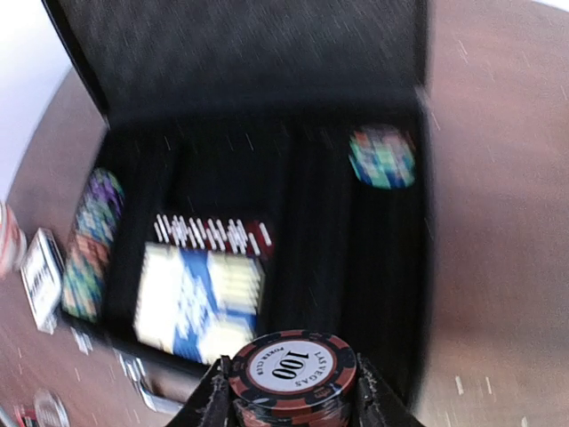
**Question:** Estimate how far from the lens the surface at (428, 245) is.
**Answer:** 15.5 cm.

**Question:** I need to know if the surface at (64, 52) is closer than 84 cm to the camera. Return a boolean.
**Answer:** True

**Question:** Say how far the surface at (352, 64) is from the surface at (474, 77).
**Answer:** 12.4 cm.

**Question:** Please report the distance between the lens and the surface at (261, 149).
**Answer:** 22.4 cm.

